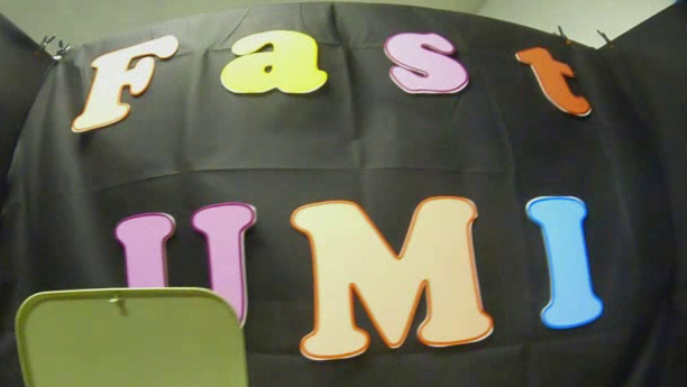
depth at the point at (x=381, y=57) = 764mm
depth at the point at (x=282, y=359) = 530mm
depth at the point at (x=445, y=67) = 756mm
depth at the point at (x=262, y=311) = 556mm
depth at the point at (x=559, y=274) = 601mm
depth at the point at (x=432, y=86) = 737mm
